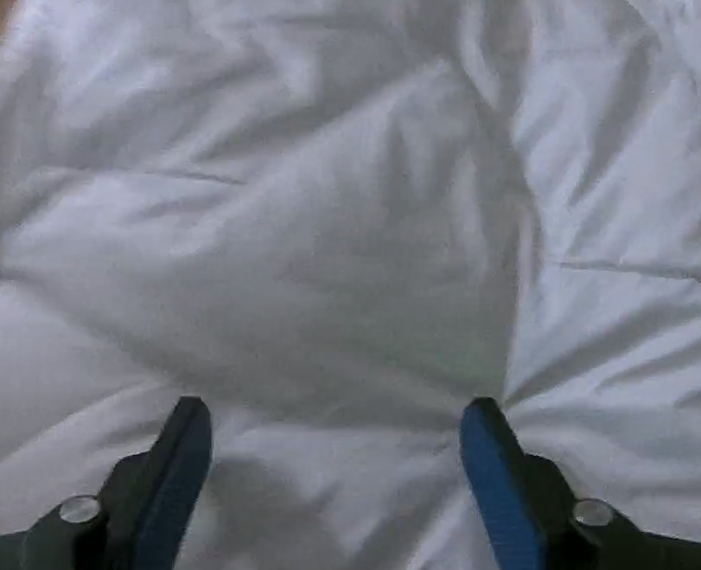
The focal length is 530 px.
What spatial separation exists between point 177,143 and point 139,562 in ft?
0.43

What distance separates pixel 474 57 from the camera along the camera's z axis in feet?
0.50

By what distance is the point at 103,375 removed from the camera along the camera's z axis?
132mm

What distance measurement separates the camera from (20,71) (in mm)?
192

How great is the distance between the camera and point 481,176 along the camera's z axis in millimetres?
134

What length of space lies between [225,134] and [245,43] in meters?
0.04

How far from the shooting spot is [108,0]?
19.8cm

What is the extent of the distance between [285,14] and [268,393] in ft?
0.45

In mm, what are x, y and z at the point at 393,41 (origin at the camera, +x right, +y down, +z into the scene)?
(15, -81, 163)

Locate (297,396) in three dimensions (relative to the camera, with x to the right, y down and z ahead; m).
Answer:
(-0.013, 0.027, 0.124)

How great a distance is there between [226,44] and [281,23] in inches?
0.84

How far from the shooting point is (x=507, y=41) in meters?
0.15

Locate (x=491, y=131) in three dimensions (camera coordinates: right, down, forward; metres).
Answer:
(0.040, -0.043, 0.140)

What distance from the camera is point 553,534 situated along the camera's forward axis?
0.224ft

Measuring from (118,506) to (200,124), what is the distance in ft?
0.41

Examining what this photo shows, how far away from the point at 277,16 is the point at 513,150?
10.3cm

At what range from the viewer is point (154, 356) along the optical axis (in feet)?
0.44

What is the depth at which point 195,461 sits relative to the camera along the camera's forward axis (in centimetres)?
9.5
